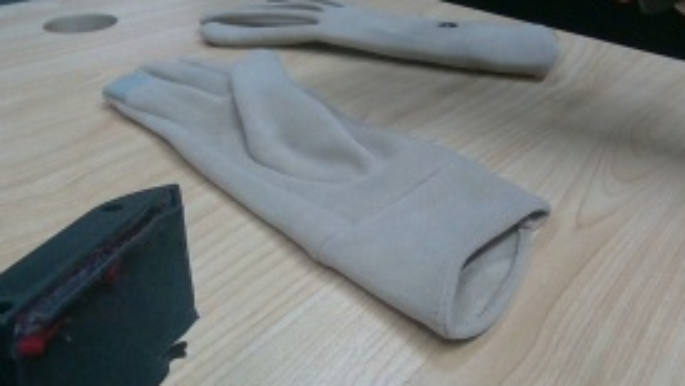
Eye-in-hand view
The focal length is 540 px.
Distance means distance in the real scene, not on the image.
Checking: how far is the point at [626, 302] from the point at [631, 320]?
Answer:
0.008 m
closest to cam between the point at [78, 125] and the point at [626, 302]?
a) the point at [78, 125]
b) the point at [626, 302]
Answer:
b)
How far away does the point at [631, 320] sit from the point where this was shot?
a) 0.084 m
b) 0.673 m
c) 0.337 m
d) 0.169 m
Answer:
d)
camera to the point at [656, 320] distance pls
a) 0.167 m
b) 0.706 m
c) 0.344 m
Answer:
a)
